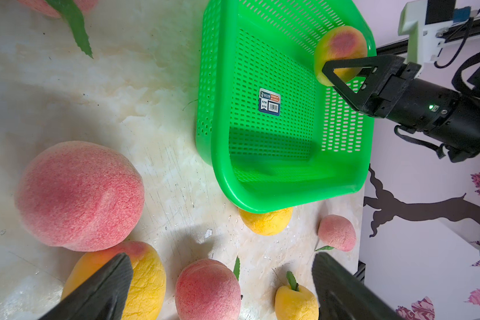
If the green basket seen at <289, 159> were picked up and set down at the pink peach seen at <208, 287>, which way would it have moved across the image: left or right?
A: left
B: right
A

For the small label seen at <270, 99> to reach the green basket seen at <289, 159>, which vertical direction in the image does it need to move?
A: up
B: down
B

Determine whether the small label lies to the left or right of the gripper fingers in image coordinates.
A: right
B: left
A

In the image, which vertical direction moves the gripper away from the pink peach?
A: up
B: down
A

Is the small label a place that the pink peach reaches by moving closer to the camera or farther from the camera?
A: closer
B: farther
B

